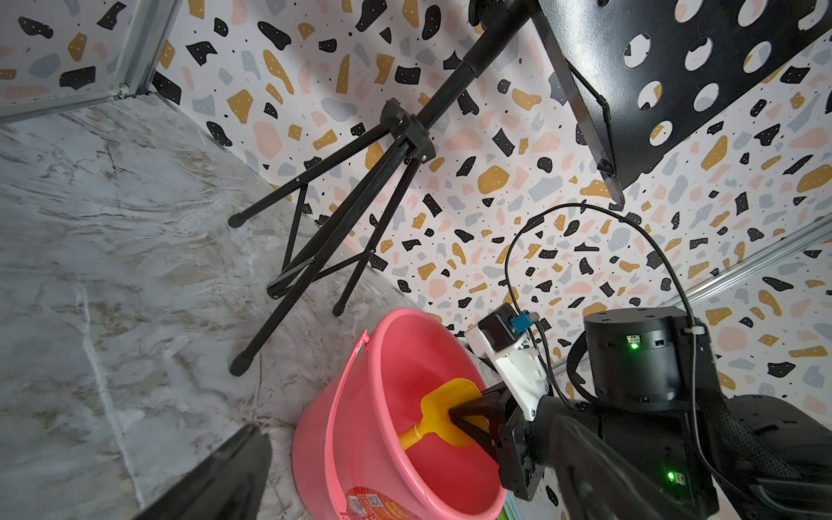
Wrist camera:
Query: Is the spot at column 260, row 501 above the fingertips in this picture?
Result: no
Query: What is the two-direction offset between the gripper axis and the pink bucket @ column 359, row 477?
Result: left 4.4 centimeters, down 17.1 centimeters
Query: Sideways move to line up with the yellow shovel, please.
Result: right 5.0 centimeters
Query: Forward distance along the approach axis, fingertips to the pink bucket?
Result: approximately 8.5 centimeters
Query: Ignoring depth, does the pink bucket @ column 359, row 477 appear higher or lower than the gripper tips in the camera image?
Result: lower
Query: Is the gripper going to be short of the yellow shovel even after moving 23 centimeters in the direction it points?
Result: no
